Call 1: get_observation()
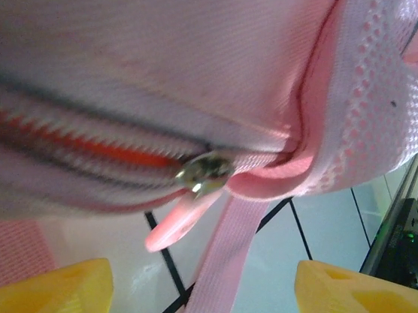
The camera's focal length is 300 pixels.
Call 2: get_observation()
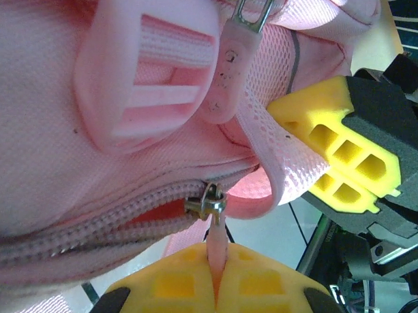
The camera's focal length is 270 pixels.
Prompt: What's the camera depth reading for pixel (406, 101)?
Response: around 124 millimetres

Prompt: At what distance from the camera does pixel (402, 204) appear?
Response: around 113 millimetres

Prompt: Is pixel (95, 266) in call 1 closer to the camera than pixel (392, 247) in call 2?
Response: yes

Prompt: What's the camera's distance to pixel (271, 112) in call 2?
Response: around 130 millimetres

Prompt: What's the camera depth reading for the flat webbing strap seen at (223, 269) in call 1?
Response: around 141 millimetres

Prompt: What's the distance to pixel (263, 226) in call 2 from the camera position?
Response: around 241 millimetres

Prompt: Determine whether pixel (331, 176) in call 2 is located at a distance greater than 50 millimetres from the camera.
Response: yes

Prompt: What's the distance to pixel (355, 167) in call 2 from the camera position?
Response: around 113 millimetres

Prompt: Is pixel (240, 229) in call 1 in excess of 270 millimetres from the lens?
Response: no

